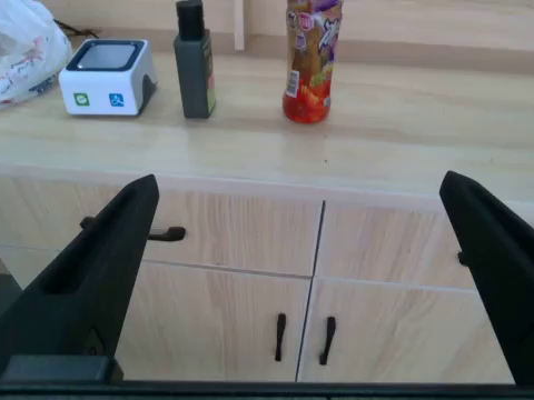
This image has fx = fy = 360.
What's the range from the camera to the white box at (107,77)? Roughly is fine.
18 inches

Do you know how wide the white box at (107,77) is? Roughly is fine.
5 inches

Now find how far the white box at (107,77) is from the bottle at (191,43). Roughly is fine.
5 inches

